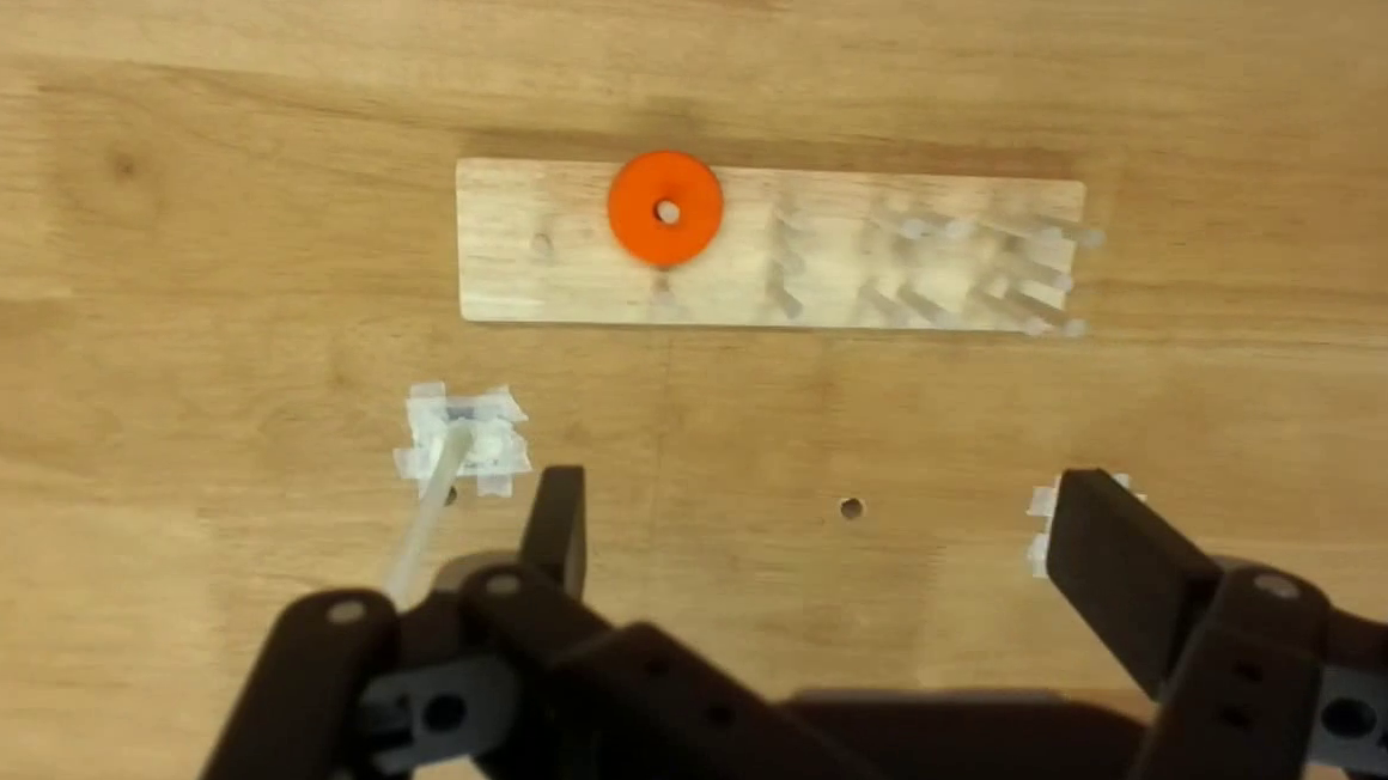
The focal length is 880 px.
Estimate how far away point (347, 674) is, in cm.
9.6
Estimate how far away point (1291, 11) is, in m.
0.30
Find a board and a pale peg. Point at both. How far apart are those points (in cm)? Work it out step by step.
Board: pixel (499, 280), depth ≈ 29.6 cm
Pale peg: pixel (668, 211), depth ≈ 29.1 cm
Difference across the image ≈ 6.1 cm
Depth difference = 29.6 - 29.1 = 0.5 cm
Distance = √(difference across the image² + depth difference²) = √(6.1² + 0.5²) = 6.1 cm
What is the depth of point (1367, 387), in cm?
35.8
